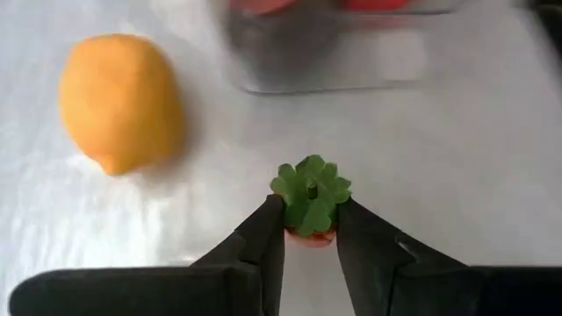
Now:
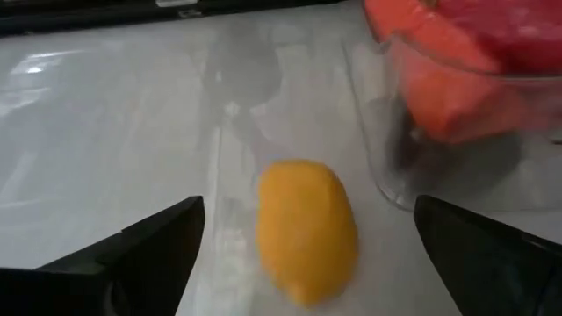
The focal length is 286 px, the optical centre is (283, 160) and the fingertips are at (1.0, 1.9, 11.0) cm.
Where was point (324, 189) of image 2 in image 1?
[130, 66]
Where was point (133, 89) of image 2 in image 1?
out of view
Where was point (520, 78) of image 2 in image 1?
out of view
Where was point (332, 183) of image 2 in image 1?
[142, 61]
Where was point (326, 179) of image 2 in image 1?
[136, 56]
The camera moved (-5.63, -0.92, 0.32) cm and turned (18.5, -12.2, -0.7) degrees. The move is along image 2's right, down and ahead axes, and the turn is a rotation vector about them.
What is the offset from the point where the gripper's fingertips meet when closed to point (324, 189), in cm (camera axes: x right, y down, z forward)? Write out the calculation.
Same point in image 1: (130, 66)
Lens distortion: small
Without the rotation = (130, 66) rotated by (-18.5, 12.2, 0.7) degrees = (207, 164)
Shift in x = 207 - 324 = -117 px
Pixels from centre = 207 - 283 = -76 px
Depth = (focal length · move right - pixels from centre · move ahead) / shift = (286 · (-5.63) - (-76) · 0.32) / (-117) = (-1610.18 - (-24.32)) / (-117) = -1585.86 / (-117) = 13.6 cm
Right of the camera = (x - centre x) · depth / focal length = (324 - 283) · 13.6 / 286 = 1.9 cm
Down from the camera = (y - centre y) · depth / focal length = (189 - 160) · 13.6 / 286 = 1.4 cm
Offset = (right, down, depth) - fingertips = (1.9, 1.4, 13.6) - (1.0, 1.9, 11.0) = (0.9, -0.5, 2.6) cm
Would the fingertips close on that exact spot? no
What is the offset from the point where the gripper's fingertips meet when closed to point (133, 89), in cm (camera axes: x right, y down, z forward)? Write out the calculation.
Same point in image 1: out of view, so can't triangulate
Depth by eye ≈ 27.1 cm
Right of the camera ≈ -14.5 cm
Down from the camera ≈ -6.9 cm
Offset = (right, down, depth) - fingertips = (-14.5, -6.9, 27.1) - (1.0, 1.9, 11.0) = (-15.5, -8.8, 16.1) cm
Would the fingertips close on that exact spot? no
